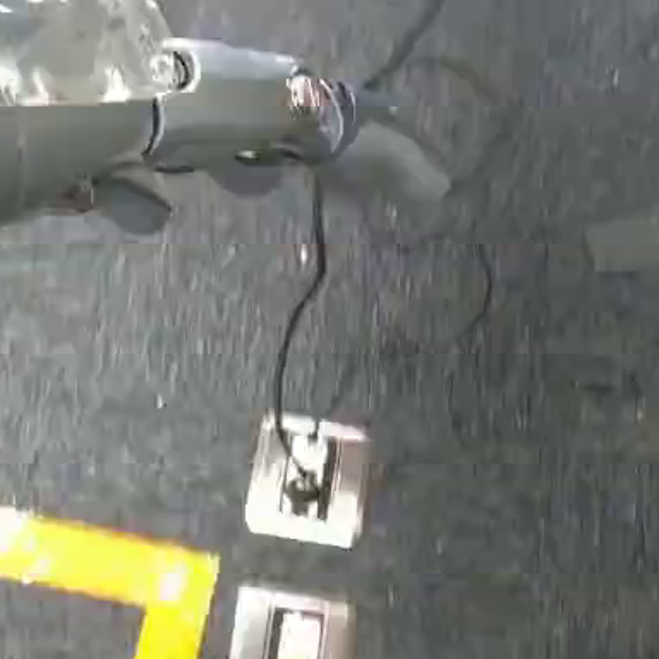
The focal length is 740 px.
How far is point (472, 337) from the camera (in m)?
0.91
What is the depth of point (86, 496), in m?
0.78
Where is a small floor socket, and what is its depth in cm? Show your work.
Pixel: (320, 519)
Edge pixels: (299, 539), (320, 420)
Apparent size = sqrt((320 - 299)**2 + (539 - 420)**2) = 121 px
Real size ~ 13.6 cm
Distance = focal length * real size / apparent size = 740 * 13.6 / 121 = 83.2 cm
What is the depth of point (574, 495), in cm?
90.0
